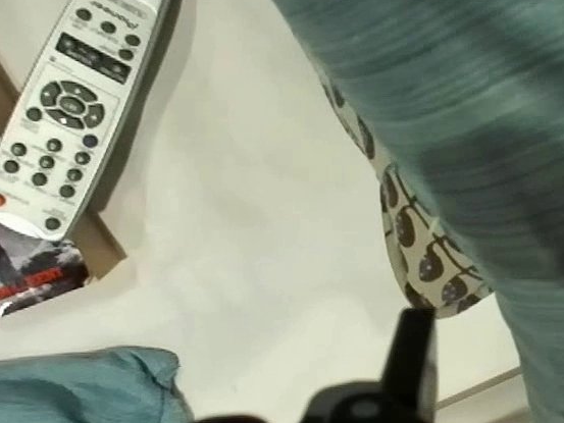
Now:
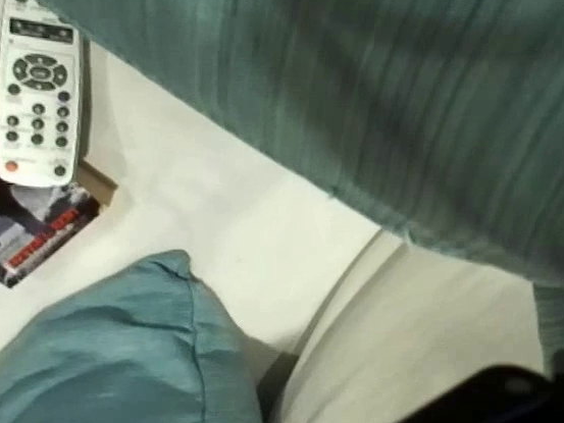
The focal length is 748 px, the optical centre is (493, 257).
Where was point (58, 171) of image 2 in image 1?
[50, 224]
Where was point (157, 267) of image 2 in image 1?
[136, 363]
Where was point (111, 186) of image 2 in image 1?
[119, 253]
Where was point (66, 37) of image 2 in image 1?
[119, 75]
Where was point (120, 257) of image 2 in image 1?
[99, 336]
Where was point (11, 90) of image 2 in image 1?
[31, 114]
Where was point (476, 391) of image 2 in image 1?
on the gripper
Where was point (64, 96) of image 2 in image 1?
[91, 140]
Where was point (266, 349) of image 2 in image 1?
out of view
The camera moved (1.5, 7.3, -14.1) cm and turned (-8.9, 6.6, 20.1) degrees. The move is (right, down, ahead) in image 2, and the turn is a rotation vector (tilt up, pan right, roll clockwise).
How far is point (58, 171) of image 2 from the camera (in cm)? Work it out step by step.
In image 1: (50, 224)
Lens distortion: small
With the camera's turn undone = (50, 224) rotated by (8.9, -6.6, -20.1) degrees = (-79, 286)
Disparity in x = -79 - 58 = -137 px
Pixels from centre = -79 - 493 = -572 px
Depth = (focal length * move right - pixels from centre * move ahead) / disparity = (748 * 1.5 - (-572) * (-14.1)) / (-137) = (1122 - 8065.2) / (-137) = -6943.2 / (-137) = 50.7 cm
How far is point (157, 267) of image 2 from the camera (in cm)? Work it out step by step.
In image 1: (136, 363)
Lens distortion: small
With the camera's turn undone = (136, 363) rotated by (8.9, -6.6, -20.1) degrees = (77, 387)
Disparity in y = 387 - 267 = 120 px
Pixels from centre = 387 - 257 = 130 px
Depth = (focal length * move down - pixels from centre * move ahead) / disparity = (748 * 7.3 - 130 * (-14.1)) / 120 = (5460.4 - (-1833)) / 120 = 7293.4 / 120 = 60.8 cm
